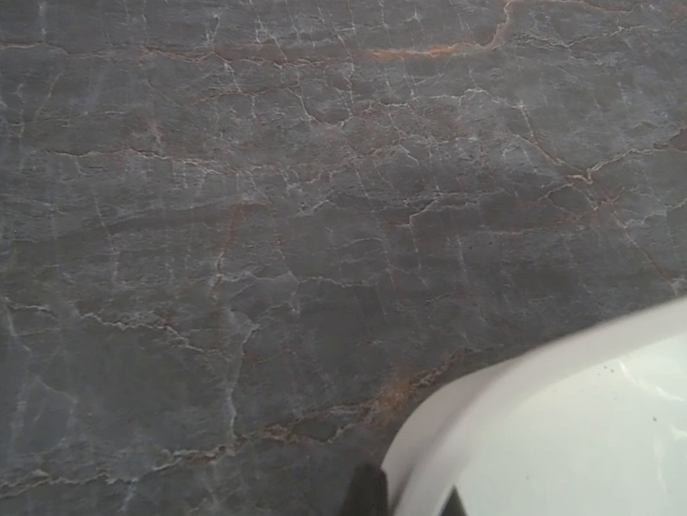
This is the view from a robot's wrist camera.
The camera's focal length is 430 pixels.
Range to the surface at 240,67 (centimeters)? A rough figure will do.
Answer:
22
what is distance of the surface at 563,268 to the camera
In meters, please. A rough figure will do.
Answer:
0.20
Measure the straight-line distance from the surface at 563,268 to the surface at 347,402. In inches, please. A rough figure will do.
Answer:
5
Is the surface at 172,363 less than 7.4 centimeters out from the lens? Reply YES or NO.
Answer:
NO
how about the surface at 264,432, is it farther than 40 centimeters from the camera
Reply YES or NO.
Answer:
NO
